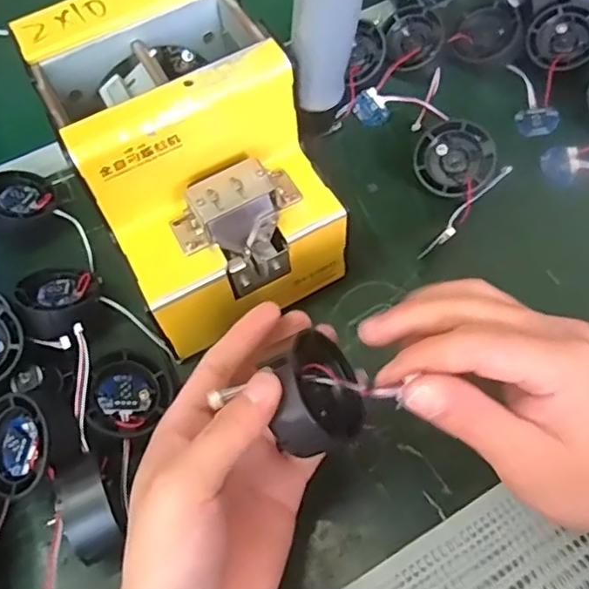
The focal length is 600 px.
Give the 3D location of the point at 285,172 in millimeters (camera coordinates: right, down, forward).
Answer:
(-5, -72, 344)

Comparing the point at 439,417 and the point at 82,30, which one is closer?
the point at 439,417

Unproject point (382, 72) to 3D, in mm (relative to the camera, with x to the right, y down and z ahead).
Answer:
(68, -173, 460)

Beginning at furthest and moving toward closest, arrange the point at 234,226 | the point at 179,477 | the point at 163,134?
the point at 234,226 > the point at 163,134 > the point at 179,477

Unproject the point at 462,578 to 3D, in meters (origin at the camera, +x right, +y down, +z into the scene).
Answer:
(0.085, 0.144, 0.318)

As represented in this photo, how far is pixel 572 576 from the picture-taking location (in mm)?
310

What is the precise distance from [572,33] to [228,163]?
1.005ft

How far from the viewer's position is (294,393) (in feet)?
0.84

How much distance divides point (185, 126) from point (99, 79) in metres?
0.09

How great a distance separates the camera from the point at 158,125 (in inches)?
11.41

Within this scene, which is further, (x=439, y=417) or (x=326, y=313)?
(x=326, y=313)

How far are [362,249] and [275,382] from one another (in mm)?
180

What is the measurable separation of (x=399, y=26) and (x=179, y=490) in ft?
1.31

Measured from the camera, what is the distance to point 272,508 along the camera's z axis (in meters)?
0.28

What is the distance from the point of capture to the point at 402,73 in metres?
0.48

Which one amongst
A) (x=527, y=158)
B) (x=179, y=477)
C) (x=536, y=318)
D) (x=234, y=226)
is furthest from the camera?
(x=527, y=158)

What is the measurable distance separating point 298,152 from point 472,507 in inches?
8.56

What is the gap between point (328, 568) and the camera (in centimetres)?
31.9

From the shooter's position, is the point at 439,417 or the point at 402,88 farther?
the point at 402,88

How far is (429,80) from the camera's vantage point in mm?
476

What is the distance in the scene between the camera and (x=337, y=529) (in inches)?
12.96

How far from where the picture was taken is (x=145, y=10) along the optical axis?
1.097ft

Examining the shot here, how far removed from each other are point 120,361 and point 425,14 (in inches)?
13.83
